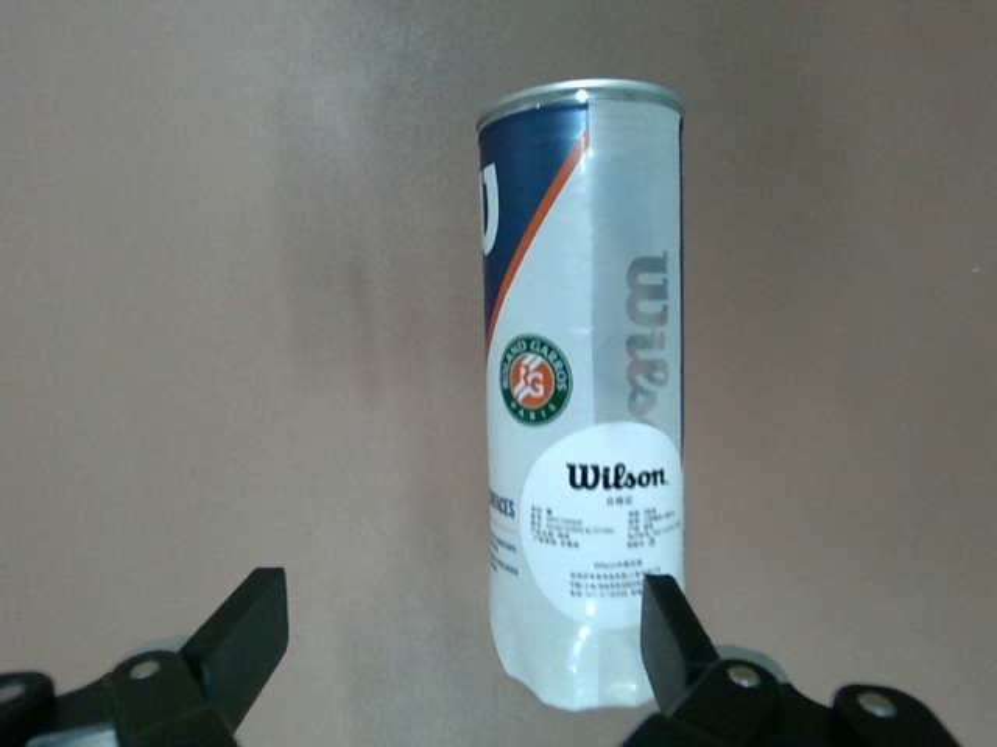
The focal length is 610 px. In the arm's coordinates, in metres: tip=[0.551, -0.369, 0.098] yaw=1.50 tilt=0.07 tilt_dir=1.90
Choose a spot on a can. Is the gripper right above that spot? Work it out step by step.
Can: pixel (580, 154)
Going straight down, the gripper lands at: (465, 505)
Offset right in the image ≈ 0.039 m
Offset up in the image ≈ 0.130 m
Image right, in the arm's axes = (cos(yaw), sin(yaw)) = (cos(1.50), sin(1.50)) = (0.071, 0.997)
Image up, in the arm's axes = (-sin(yaw), cos(yaw)) = (-0.997, 0.071)
Move = offset right · image right + offset up · image up = 0.039 · (0.071, 0.997) + 0.130 · (-0.997, 0.071) = (-0.127, 0.048) m
Goal = tip + move = (0.551, -0.369) + (-0.127, 0.048) = (0.424, -0.321) m
Length of the move = √((-0.127)² + 0.048²) = 0.136 m
Lined up (within 0.02 m)? 0.136 ≥ 0.02, so no
